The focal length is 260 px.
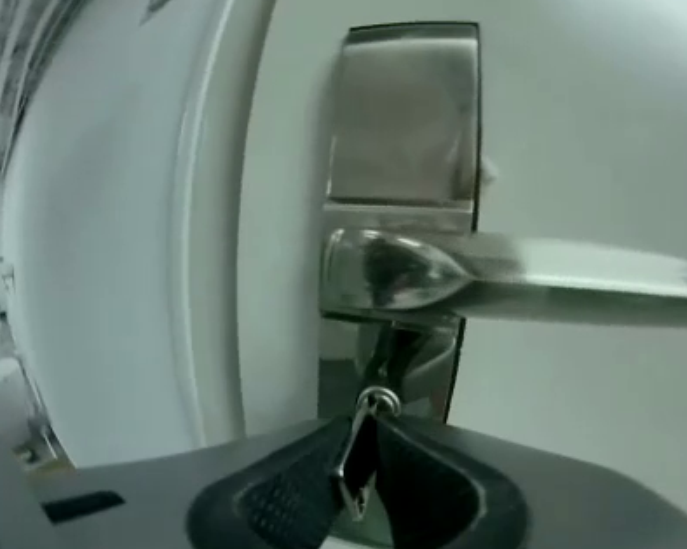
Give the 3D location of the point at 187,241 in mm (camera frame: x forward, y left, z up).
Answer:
(215, 136, 30)

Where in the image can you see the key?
(354, 459)

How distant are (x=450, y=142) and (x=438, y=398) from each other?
0.122 metres

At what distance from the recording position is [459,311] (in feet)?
0.373

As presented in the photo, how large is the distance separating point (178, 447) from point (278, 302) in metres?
0.319

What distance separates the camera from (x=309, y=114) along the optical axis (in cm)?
13.8

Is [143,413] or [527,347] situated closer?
[527,347]

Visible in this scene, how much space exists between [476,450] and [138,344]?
0.392 meters

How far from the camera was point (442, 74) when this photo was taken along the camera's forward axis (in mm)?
103

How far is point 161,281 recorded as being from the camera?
263 mm

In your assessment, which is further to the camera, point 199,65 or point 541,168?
point 199,65

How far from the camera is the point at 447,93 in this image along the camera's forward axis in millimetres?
103

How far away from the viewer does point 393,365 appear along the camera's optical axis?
4.90 inches

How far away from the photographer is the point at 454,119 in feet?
0.339

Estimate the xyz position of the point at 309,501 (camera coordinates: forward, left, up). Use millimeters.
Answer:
(73, 13, -78)

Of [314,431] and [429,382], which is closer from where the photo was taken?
[314,431]

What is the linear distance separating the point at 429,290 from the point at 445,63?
108 millimetres

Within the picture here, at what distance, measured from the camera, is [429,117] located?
0.107 meters
